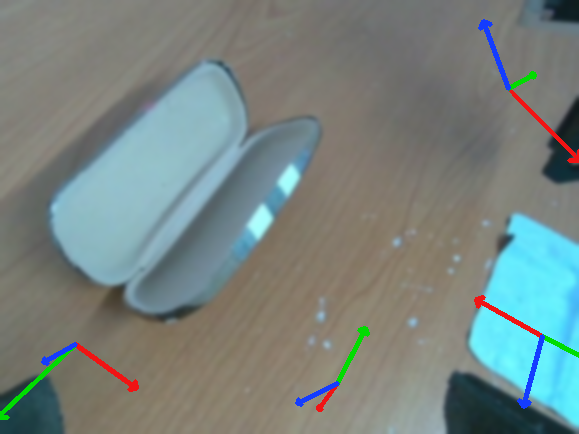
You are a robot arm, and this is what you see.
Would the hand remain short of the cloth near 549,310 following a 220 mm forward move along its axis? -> No.
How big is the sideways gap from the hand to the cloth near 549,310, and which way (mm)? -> Best guess: 203 mm right.
